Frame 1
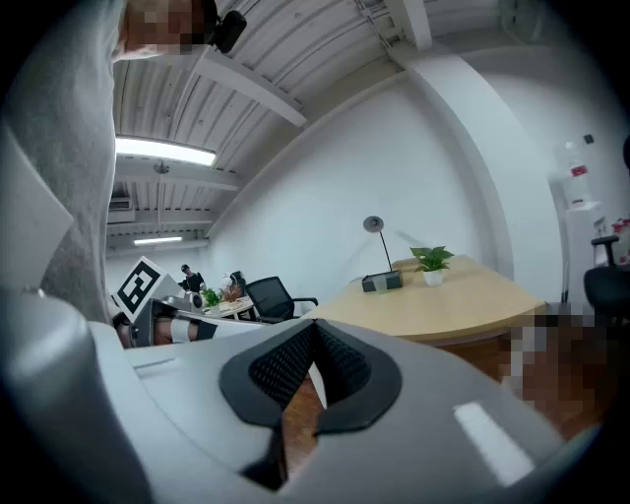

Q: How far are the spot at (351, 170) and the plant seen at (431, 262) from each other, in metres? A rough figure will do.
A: It's about 1.2m.
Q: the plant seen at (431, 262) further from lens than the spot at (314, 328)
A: yes
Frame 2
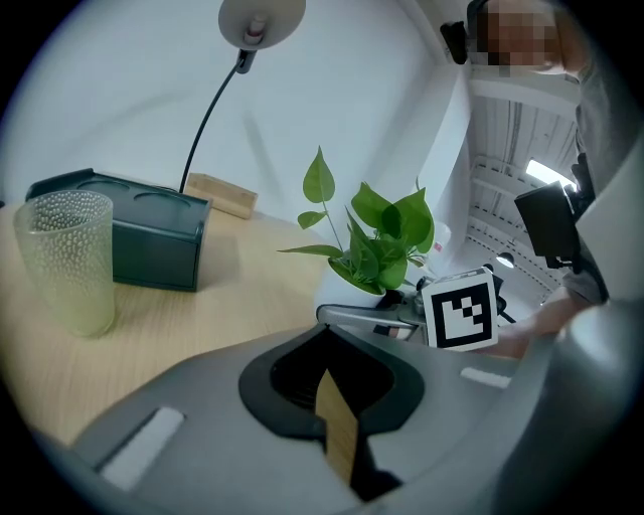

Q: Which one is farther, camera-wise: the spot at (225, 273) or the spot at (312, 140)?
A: the spot at (312, 140)
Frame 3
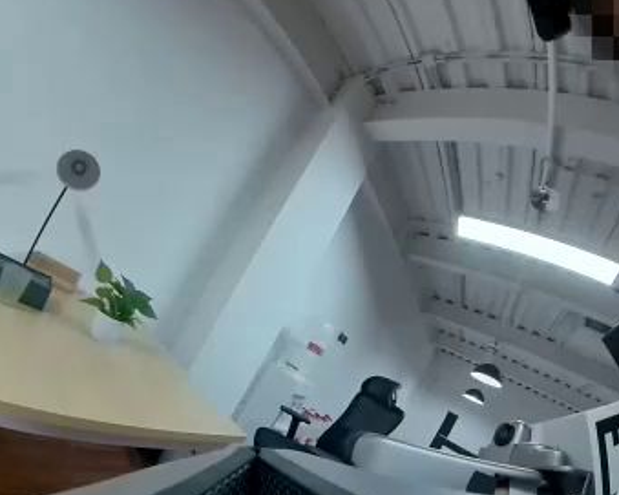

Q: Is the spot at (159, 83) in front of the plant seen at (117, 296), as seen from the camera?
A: no
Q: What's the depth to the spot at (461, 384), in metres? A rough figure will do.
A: The depth is 4.8m.
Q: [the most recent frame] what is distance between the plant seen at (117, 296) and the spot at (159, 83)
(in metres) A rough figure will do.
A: I get 1.1m.
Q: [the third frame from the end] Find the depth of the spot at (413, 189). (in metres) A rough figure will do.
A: The camera is 1.1m from the spot at (413, 189).
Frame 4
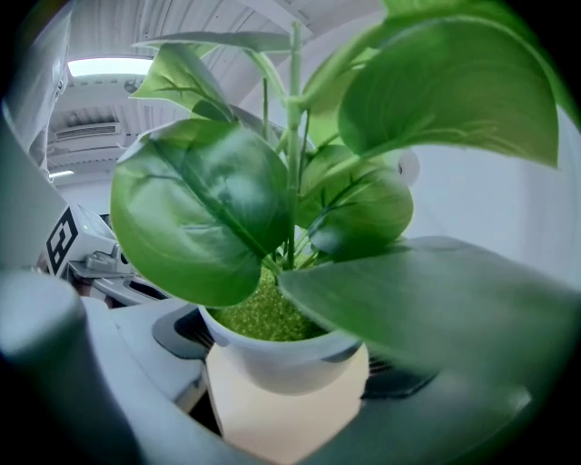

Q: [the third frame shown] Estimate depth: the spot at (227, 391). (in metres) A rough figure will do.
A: About 1.4m.
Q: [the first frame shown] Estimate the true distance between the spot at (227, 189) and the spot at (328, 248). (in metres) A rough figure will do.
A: Around 2.2m, point to point.
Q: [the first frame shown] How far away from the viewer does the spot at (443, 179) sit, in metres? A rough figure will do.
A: That's 0.9m.
